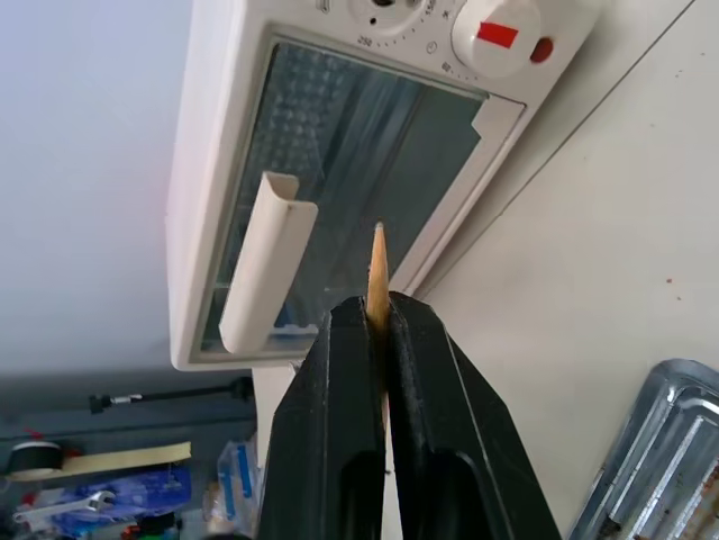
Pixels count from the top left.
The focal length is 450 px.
I want the depth gap: how far behind the spot at (284, 235) is the spot at (482, 127) (cm)? Digits only. -> 4.6
Give an estimate of the distance between the spot at (706, 453) and the spot at (482, 127). [cm] Digits only. -> 20.5
What distance is the spot at (351, 57) from the camera at (cm)? Digits only. -> 22.9
In terms of depth, which comes first from the camera: the spot at (553, 169) or the spot at (691, 348)? -> spot at (691, 348)
From the camera's point of view, which is nearer: the spot at (706, 453) or the spot at (594, 216)? -> spot at (706, 453)
distance the spot at (351, 57) and the spot at (691, 348)
[cm] Digits only. -> 21.9
The spot at (284, 235) is how far from the spot at (553, 169) (cm)? Digits only. -> 18.0
